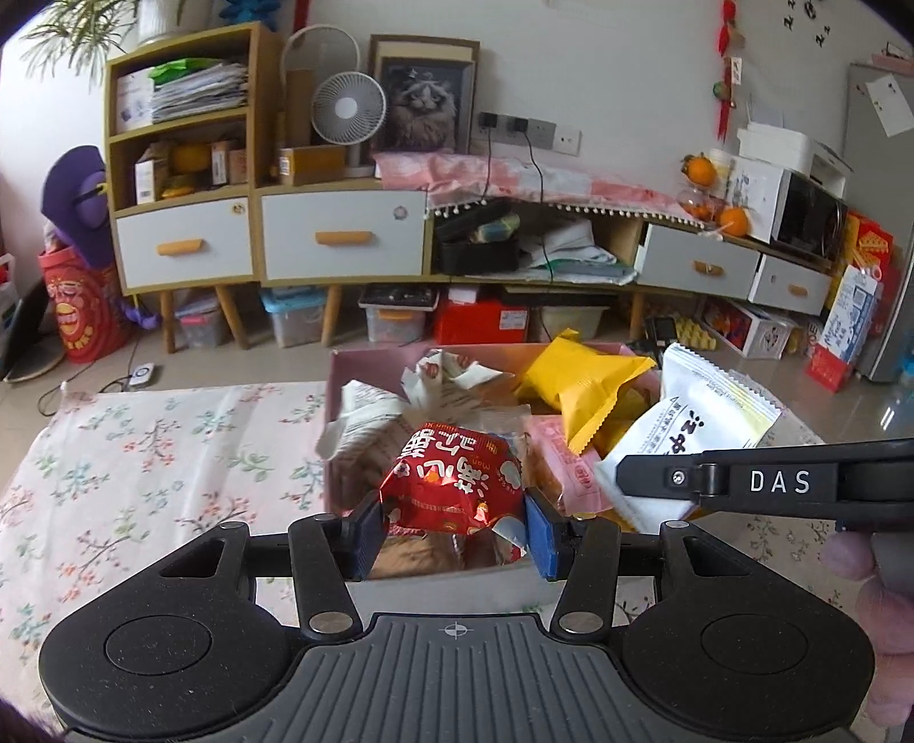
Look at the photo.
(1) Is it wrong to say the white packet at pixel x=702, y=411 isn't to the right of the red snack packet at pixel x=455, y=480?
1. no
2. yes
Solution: 2
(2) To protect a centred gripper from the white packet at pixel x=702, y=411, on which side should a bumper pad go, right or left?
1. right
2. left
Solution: 1
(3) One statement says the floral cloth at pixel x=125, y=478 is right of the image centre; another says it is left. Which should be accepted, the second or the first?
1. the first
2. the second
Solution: 2
